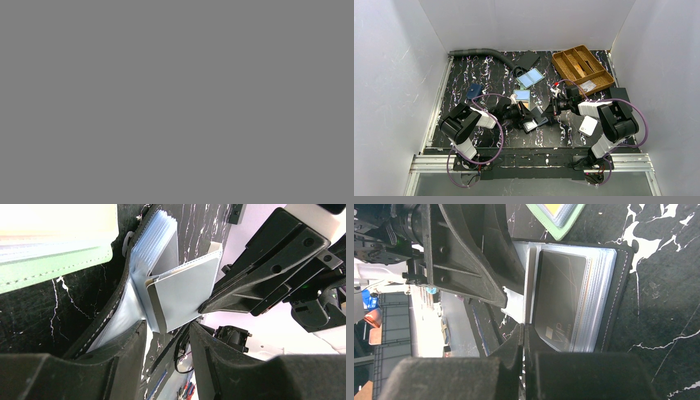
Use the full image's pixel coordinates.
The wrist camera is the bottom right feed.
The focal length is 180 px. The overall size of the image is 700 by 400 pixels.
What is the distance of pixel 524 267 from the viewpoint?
0.638 ft

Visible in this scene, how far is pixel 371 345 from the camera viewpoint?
2039 mm

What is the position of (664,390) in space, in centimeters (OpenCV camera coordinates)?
(9.1, 5.7, 11.6)

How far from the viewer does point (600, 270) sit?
130 millimetres

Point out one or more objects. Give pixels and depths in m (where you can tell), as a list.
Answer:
- black-grey VIP card [560, 297]: 0.156 m
- orange card [554, 208]

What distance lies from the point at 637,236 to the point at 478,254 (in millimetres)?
126

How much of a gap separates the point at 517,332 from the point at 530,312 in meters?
0.07

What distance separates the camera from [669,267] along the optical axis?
10.9 centimetres

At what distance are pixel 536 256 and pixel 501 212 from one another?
0.07 meters

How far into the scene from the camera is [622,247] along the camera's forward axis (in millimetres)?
131

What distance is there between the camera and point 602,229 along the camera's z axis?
0.14m

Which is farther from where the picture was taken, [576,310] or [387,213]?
[387,213]

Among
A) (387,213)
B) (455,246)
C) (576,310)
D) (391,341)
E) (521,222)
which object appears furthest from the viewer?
(391,341)

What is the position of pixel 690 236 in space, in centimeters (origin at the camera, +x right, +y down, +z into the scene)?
(9.3, -3.9, 10.0)

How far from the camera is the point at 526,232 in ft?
0.78

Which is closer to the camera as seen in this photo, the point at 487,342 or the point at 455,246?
the point at 455,246

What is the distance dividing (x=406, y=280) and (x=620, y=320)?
46.0 cm

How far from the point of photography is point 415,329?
2.32 m
